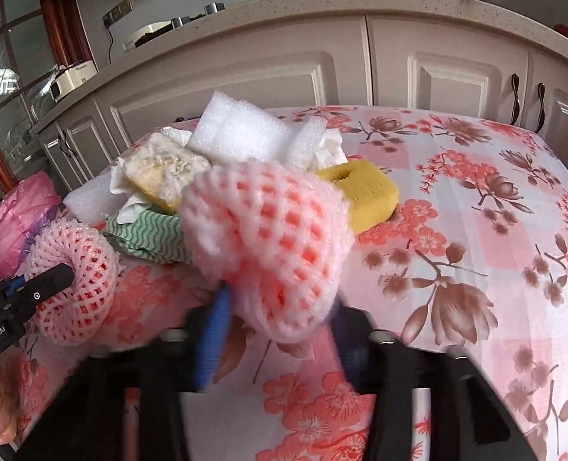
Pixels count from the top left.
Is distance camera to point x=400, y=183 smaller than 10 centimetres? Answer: nope
